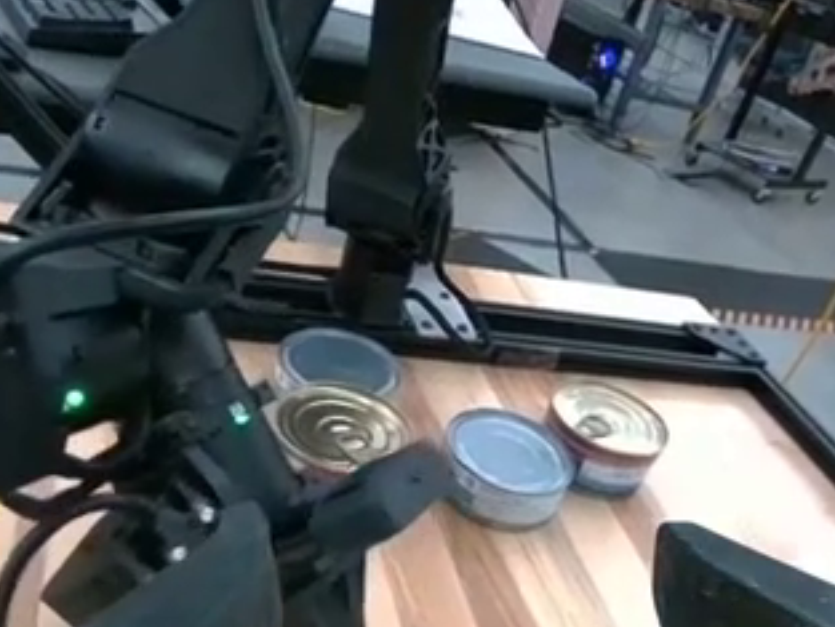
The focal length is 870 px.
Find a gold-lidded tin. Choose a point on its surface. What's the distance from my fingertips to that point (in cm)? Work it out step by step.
Where the fingertips would meet: pixel (489, 550), depth: about 10.9 cm
Gold-lidded tin: pixel (614, 430), depth: about 59.4 cm
Ahead = object depth - fingertip depth = 59.4 - 10.9 = 48.5 cm
Right of the fingertips: about 13.3 cm
Down from the fingertips: about 0.0 cm
Straight-line distance = sqrt(ahead^2 + right^2 + down^2) = sqrt(48.5^2 + 13.3^2 + 0.0^2) = 50.3 cm
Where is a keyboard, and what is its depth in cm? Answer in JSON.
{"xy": [68, 4], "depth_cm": 90.1}
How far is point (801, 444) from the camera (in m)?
0.729
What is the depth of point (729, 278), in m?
3.607
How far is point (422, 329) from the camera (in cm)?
68.3
